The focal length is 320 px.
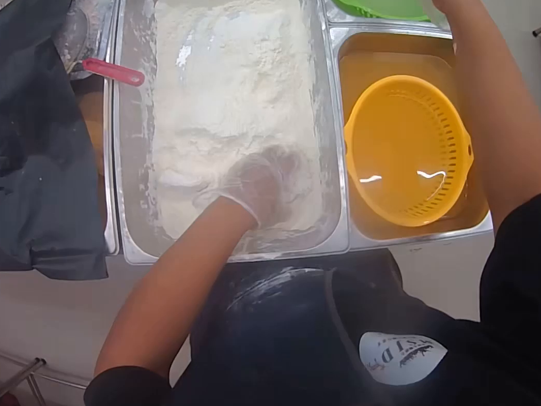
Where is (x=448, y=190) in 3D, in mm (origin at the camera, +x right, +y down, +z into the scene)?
(292, -16, 467)

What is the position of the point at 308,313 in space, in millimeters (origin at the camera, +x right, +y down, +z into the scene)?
(35, 104, 286)

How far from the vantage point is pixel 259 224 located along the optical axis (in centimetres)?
41.8

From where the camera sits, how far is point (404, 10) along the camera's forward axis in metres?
0.426

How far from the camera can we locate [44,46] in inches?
13.73

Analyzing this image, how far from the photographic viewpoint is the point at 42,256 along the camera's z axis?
1.408 ft

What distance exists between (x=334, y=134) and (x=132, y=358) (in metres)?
0.366

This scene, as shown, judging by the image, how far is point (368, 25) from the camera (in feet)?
1.343

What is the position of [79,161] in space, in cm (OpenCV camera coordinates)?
(-30.2, -6.0, 43.6)

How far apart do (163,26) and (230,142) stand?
0.918 ft

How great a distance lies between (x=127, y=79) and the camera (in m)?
0.400

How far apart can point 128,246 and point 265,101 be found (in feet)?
1.064

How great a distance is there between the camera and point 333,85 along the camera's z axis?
1.350 feet

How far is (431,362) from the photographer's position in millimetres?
193

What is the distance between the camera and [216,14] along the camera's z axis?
1.765 ft
